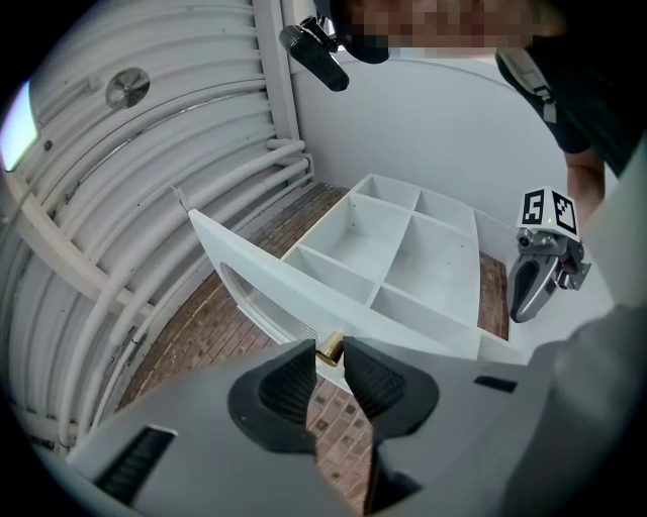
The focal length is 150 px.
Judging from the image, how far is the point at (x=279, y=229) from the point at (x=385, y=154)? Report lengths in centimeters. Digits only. 98.6
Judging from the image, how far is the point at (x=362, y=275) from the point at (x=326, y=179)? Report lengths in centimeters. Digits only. 133.2
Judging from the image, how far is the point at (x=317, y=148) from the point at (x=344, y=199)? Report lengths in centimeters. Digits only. 92.3
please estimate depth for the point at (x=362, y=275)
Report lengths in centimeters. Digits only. 44.9
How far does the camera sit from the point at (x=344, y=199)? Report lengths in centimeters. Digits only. 69.9
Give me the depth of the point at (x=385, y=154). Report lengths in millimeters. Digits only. 986
